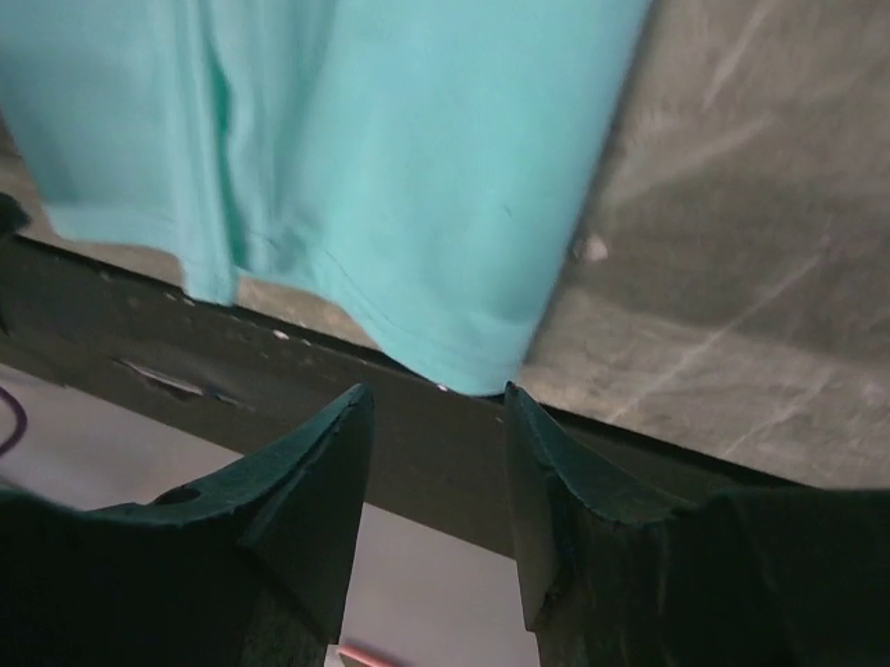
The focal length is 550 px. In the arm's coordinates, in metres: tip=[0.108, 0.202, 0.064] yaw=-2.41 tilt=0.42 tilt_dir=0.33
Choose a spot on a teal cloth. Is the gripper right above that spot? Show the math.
Teal cloth: at (387, 159)
Where the gripper would land: (481, 323)
Gap right in the image ~ -0.039 m
Gap up in the image ~ 0.042 m
Image right, in the arm's axes = (cos(yaw), sin(yaw)) = (cos(-2.41), sin(-2.41)) = (-0.744, -0.668)
Image up, in the arm's axes = (-sin(yaw), cos(yaw)) = (0.668, -0.744)
Move = gap right * image right + gap up * image up = -0.039 * (-0.744, -0.668) + 0.042 * (0.668, -0.744) = (0.057, -0.005) m
Goal = tip + move = (0.108, 0.202) + (0.057, -0.005) = (0.165, 0.197) m
Distance to move = sqrt(0.057**2 + (-0.005)**2) = 0.057 m
Lined up (within 0.02 m)? 0.057 >= 0.02, so no
